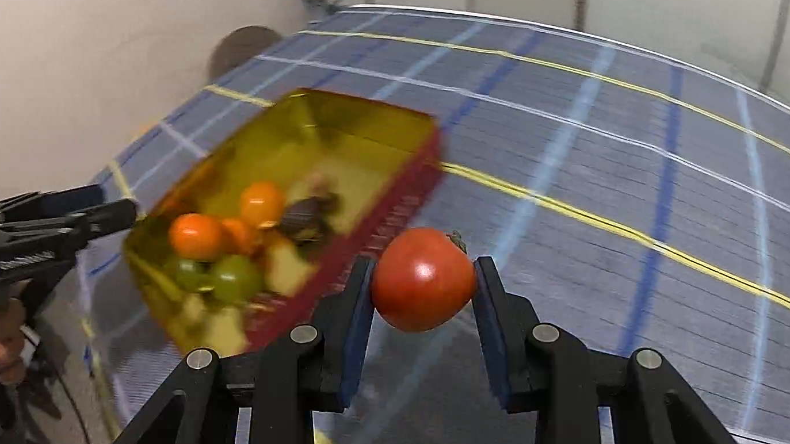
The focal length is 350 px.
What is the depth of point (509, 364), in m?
0.069
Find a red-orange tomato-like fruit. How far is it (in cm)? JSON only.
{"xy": [423, 282], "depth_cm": 9.9}
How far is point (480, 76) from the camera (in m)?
0.394
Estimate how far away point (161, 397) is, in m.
0.048
